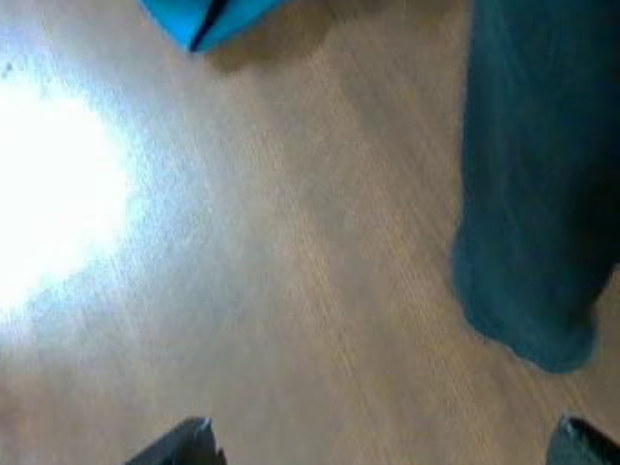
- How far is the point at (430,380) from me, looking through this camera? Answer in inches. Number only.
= 11.4
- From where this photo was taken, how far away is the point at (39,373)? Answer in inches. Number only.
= 13.7
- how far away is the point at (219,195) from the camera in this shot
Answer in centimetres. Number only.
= 35.3
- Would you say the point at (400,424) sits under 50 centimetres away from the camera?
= Yes
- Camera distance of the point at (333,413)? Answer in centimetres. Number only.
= 29.9
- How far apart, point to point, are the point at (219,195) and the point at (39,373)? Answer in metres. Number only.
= 0.141
